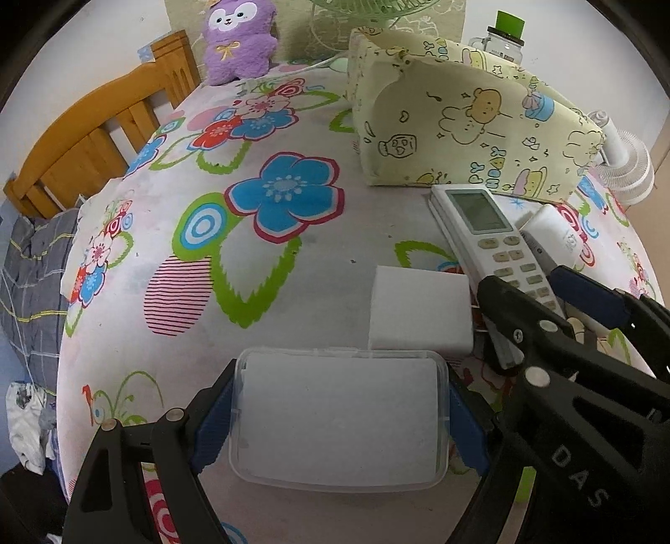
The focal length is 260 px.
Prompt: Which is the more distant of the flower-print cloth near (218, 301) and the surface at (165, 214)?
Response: surface at (165, 214)

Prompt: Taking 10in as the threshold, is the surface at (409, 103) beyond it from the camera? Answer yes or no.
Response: No.

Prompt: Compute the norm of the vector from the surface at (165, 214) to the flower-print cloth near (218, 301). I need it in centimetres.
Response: 10.4

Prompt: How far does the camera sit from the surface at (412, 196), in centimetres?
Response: 16.6

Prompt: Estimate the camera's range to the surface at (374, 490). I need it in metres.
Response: 0.072

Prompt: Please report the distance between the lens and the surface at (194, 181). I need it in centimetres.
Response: 18.2

